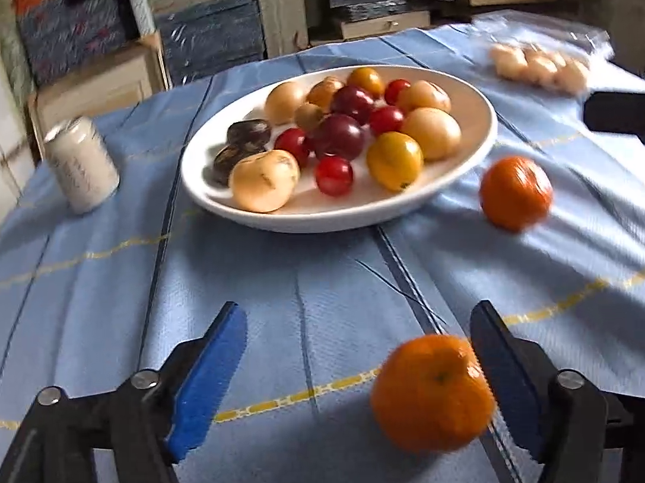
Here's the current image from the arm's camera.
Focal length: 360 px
Q: How far is the cherry tomato seen at [333, 172] from where the picture was taken? (in inches) Leave out the unit.
A: 9.3
Q: What's the minimum gripper opening that fits around the cherry tomato seen at [333, 172]? (in inches) Leave out the unit.
A: 1.0
Q: What depth would a depth sensor at the camera report for the orange fruit seen at [432, 397]? (in inches) Leave out the unit.
A: 4.2
Q: what depth is the white plate seen at [313, 220] at
(in inches) Leave out the unit.
A: 7.5
Q: Tell me the distance between the orange fruit seen at [432, 397] and the white plate seen at [313, 220]. (in inches) Leave out the unit.
A: 4.4
